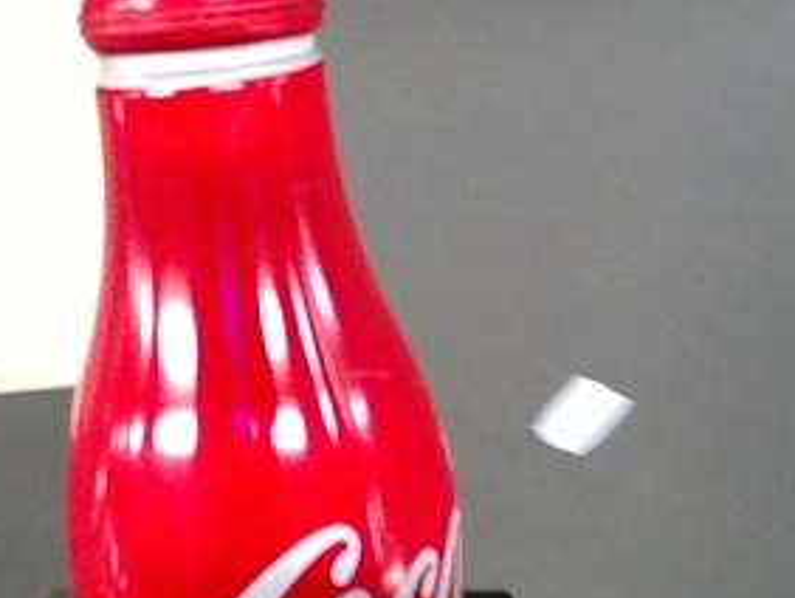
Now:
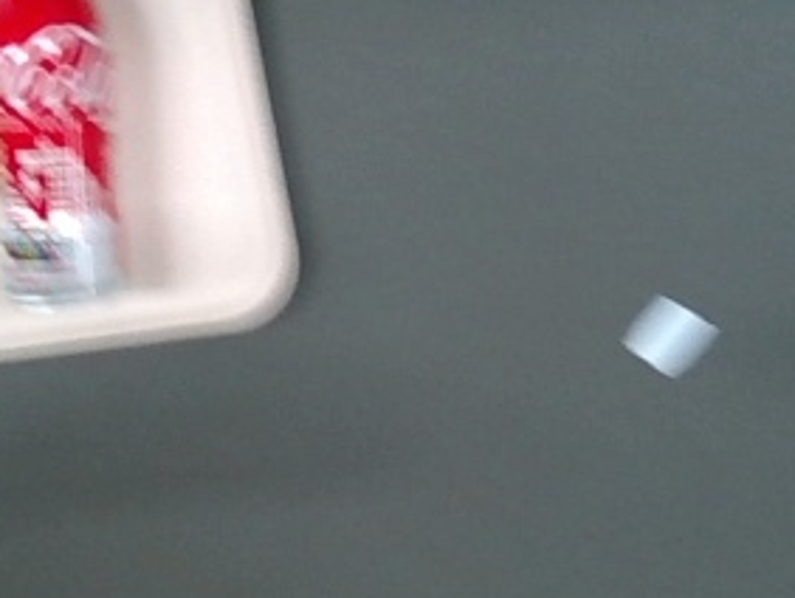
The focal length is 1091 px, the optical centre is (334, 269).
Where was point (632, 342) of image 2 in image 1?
[540, 425]
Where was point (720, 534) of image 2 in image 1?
out of view
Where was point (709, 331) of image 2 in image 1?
[622, 405]
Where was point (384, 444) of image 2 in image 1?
hidden
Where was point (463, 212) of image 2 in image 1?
hidden
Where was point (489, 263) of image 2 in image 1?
hidden
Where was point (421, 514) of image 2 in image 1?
out of view
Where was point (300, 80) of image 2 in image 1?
hidden
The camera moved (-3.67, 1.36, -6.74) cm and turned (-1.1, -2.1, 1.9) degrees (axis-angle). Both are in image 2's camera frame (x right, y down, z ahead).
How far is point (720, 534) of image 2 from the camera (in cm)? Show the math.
In image 1: out of view, so can't triangulate
Depth ≈ 47.8 cm
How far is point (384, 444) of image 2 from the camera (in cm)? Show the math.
In image 1: hidden, so can't triangulate
Depth ≈ 49.1 cm
